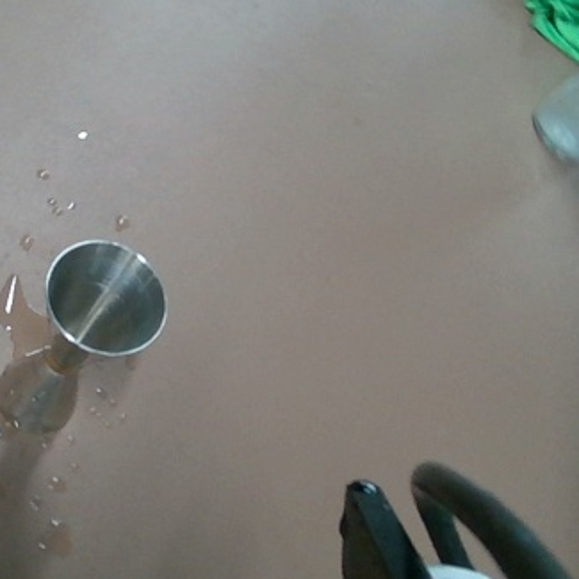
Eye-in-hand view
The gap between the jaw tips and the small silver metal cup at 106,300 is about 122 mm.
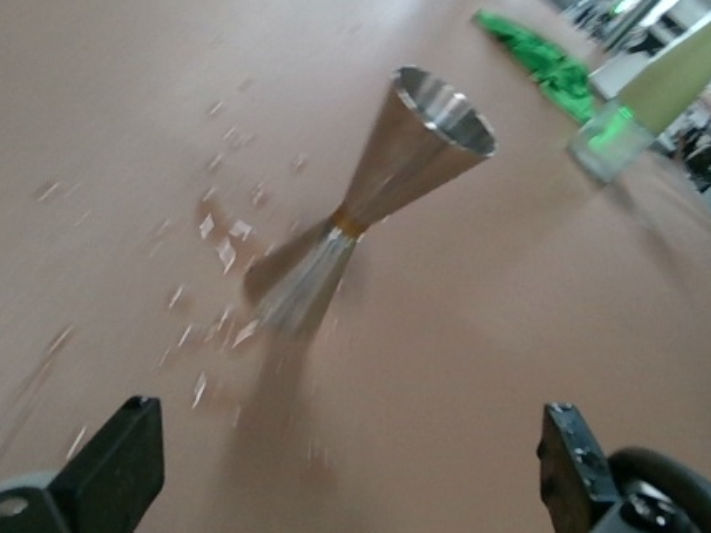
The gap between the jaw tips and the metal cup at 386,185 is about 87 mm.
